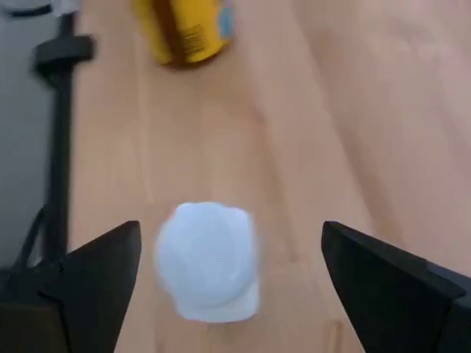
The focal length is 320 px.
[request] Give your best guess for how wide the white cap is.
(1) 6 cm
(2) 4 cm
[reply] 2
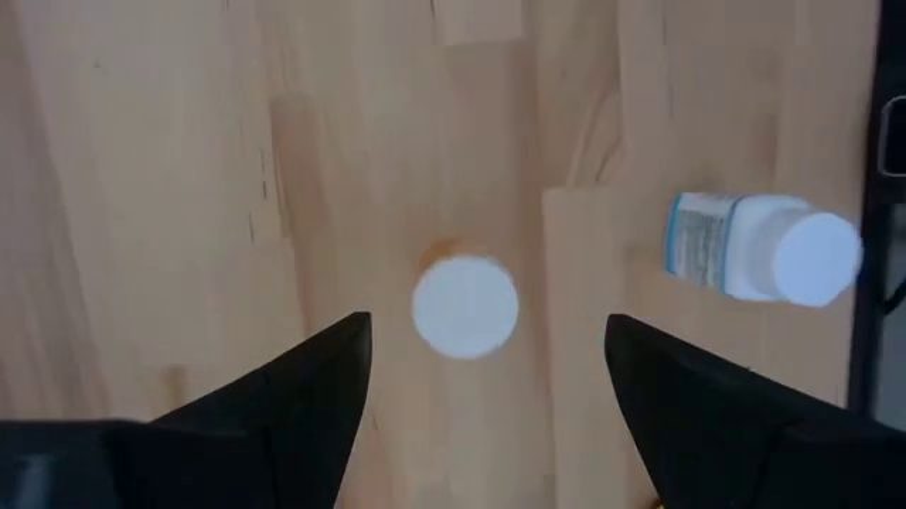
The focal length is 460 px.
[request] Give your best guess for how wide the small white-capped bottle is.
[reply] 5 cm.
